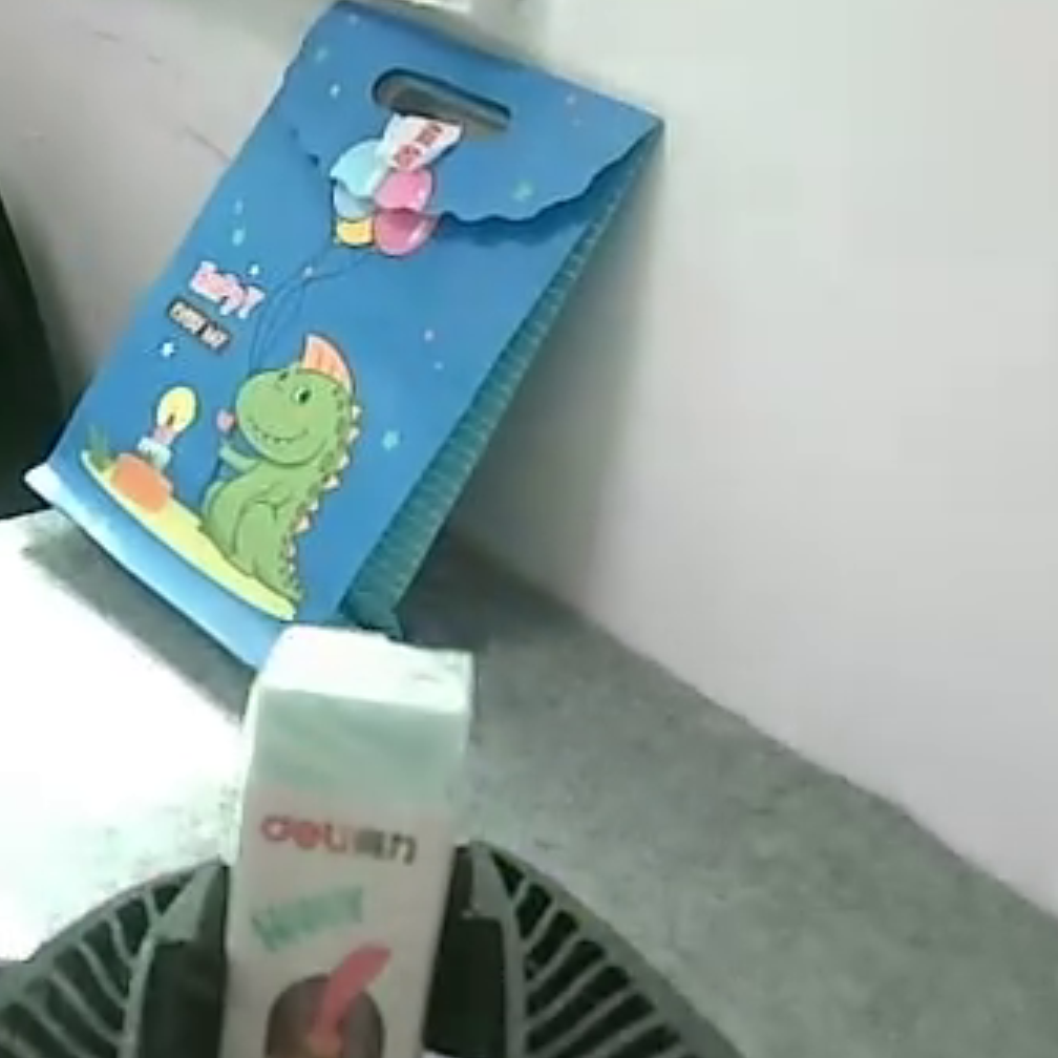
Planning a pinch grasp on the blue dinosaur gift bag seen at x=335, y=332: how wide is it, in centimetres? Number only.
27.1
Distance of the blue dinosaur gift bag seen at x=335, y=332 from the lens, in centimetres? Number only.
62.4
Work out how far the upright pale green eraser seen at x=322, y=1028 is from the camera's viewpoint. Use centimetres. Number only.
12.1
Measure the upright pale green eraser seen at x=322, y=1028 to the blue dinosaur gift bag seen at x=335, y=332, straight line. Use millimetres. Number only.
529
